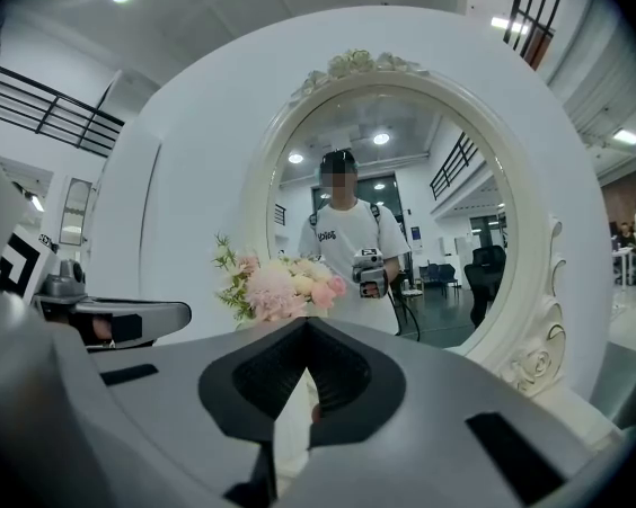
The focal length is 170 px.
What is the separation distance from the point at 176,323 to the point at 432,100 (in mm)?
529

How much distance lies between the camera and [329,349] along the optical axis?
0.086 meters

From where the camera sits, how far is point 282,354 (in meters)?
0.081

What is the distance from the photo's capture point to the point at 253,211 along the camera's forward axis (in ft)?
1.016

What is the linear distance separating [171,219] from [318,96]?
617 mm

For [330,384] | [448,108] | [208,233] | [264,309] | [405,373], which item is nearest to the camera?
[405,373]

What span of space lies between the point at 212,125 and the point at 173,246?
0.448 meters

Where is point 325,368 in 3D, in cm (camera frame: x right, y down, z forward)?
(0.5, 6.6, 8.9)

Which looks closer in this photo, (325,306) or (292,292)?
(292,292)

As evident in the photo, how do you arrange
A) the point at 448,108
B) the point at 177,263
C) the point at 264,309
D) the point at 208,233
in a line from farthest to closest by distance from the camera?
1. the point at 177,263
2. the point at 208,233
3. the point at 448,108
4. the point at 264,309

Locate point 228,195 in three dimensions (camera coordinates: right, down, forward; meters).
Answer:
(-0.224, -0.143, 0.377)

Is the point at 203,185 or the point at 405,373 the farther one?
the point at 203,185

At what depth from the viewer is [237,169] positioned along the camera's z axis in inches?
14.55

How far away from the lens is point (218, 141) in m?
0.412

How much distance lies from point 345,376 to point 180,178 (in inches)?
29.06

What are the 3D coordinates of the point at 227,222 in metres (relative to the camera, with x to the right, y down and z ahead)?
(-0.220, -0.074, 0.376)

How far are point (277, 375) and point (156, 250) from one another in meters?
0.787

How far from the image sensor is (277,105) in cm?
33.5

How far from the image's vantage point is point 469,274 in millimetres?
1479

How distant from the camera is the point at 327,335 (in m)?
0.089

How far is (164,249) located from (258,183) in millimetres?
522

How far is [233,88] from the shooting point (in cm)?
42.1
